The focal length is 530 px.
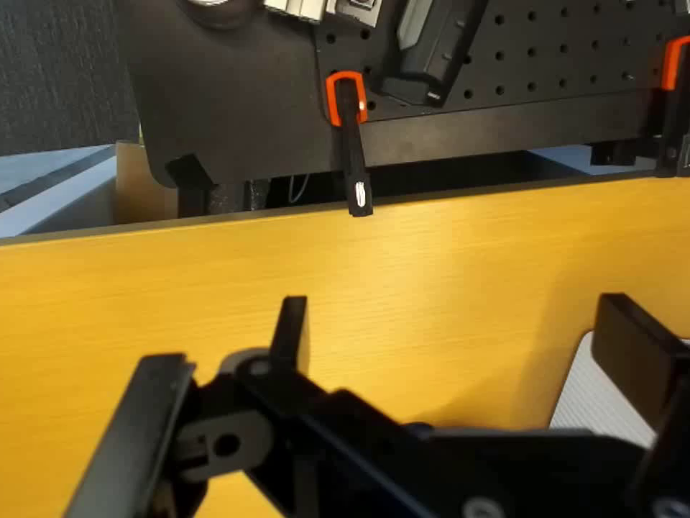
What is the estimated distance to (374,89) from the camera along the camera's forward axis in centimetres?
41.1

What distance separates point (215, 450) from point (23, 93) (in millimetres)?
1221

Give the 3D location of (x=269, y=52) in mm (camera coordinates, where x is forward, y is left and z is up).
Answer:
(402, 57, 156)

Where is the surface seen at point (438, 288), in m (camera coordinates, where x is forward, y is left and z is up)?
(0.476, -0.085, -0.027)

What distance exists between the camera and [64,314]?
18.03 inches

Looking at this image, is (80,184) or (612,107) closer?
(612,107)

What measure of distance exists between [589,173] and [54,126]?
1053 mm

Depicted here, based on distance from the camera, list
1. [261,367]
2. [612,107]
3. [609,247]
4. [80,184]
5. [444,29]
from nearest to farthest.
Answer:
[261,367] < [444,29] < [612,107] < [609,247] < [80,184]

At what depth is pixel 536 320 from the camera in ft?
1.619

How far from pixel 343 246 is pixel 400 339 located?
108mm

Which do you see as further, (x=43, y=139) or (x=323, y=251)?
(x=43, y=139)

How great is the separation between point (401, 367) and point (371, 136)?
21.9cm

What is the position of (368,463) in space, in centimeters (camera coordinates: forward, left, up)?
(8.0, -0.4, -3.1)

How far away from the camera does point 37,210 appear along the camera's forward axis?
607 millimetres

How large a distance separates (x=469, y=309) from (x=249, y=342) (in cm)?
20.4

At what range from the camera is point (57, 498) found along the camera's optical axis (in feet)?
1.712

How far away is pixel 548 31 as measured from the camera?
0.407 m

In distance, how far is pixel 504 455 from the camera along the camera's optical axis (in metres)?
0.088

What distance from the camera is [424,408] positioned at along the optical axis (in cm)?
51.8

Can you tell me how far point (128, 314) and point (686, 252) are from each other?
1.666ft

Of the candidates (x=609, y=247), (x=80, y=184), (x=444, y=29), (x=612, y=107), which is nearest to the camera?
(x=444, y=29)

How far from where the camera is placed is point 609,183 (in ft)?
1.491

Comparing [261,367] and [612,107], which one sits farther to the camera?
[612,107]
